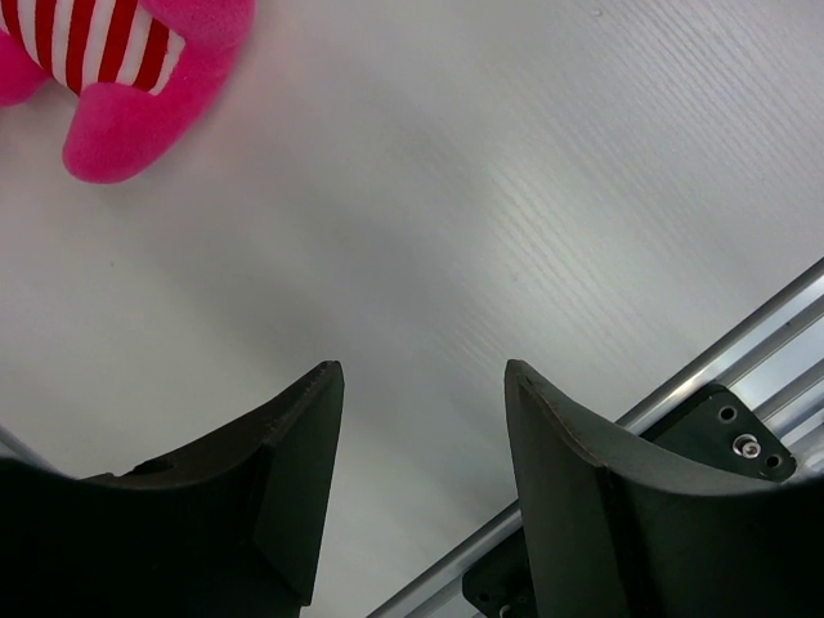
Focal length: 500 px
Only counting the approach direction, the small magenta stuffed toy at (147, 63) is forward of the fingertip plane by 12.1cm.
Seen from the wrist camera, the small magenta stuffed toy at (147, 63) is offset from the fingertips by 11.1cm to the left.
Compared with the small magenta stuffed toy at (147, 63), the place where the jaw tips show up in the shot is lower.
